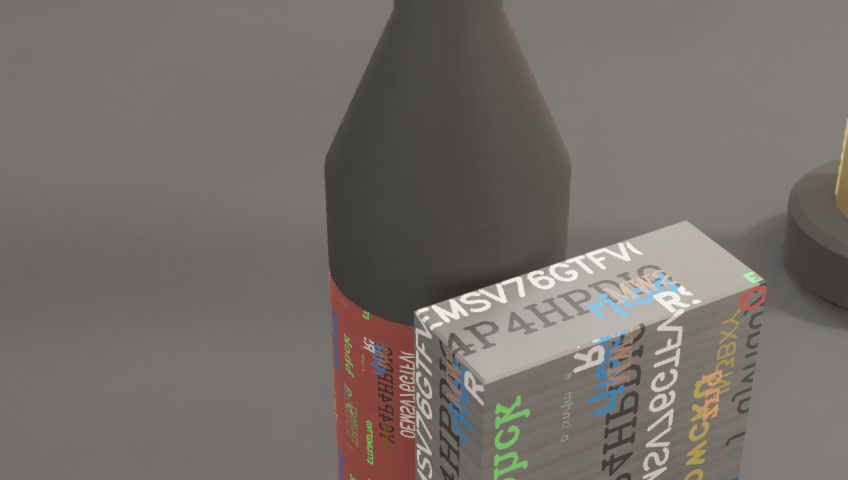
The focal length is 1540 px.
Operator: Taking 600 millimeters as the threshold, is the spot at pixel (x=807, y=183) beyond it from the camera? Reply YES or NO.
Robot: YES
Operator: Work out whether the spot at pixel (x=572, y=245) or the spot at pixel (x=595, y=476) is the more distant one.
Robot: the spot at pixel (x=572, y=245)
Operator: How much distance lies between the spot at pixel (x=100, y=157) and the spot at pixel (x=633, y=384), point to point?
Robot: 477 millimeters
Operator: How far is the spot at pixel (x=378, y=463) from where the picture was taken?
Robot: 500 millimeters
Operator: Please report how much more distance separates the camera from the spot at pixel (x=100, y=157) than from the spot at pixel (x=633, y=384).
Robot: 404 millimeters
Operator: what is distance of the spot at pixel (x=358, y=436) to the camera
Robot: 502 millimeters
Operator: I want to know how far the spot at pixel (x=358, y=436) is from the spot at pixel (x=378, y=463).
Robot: 11 millimeters
